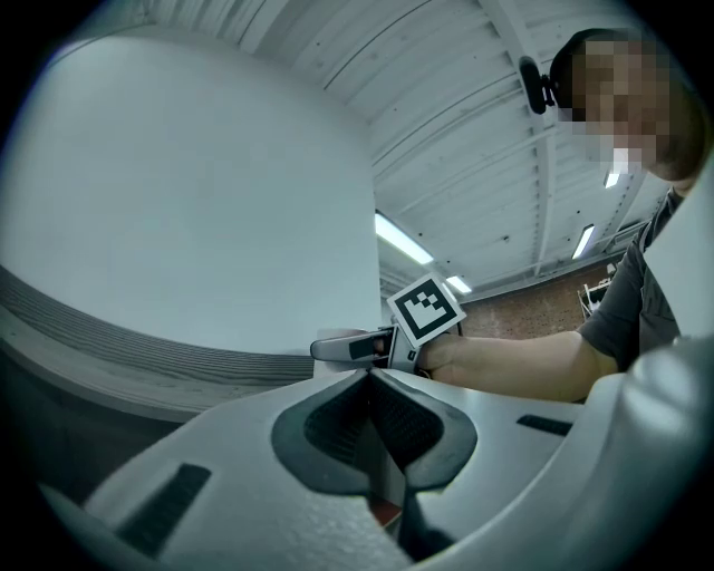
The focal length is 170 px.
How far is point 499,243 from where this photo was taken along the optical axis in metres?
2.353

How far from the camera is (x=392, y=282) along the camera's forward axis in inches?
147.38

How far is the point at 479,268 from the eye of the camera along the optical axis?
10.679 ft

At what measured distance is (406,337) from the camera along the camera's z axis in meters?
0.176

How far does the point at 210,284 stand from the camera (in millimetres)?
231

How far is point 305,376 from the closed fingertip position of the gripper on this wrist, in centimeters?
24.4

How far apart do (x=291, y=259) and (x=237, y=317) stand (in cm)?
16.4

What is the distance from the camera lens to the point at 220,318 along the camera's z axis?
0.230 m

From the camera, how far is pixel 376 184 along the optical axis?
1.627 metres

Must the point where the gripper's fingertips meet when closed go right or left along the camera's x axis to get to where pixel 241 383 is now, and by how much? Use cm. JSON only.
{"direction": "left", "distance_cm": 19.6}

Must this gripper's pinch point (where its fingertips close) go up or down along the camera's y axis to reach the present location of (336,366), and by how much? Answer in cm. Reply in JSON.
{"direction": "down", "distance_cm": 5.5}

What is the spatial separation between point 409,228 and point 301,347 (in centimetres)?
232.3

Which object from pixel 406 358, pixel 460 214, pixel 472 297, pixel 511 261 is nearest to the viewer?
pixel 406 358

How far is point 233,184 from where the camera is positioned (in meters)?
0.292

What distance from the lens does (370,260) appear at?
0.535 metres

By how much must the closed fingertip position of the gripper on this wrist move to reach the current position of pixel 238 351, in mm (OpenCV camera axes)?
(-207, 57, 122)

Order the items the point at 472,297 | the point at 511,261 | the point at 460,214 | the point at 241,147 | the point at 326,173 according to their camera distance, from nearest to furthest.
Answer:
the point at 241,147, the point at 326,173, the point at 460,214, the point at 511,261, the point at 472,297

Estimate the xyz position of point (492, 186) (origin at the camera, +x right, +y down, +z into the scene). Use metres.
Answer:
(1.498, -1.107, 1.437)

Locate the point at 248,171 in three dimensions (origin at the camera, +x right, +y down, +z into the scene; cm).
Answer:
(-27.1, -27.9, 32.1)

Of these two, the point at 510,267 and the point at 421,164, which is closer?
the point at 421,164

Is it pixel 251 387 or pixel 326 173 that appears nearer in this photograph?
pixel 251 387

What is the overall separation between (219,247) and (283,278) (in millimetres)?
139

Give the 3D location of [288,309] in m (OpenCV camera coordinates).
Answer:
(-0.141, 0.049, 0.319)

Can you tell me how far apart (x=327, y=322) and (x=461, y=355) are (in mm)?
278

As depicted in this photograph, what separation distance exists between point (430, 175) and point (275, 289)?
1.852 meters

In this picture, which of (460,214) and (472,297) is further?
(472,297)

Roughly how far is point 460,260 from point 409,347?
3.470 metres
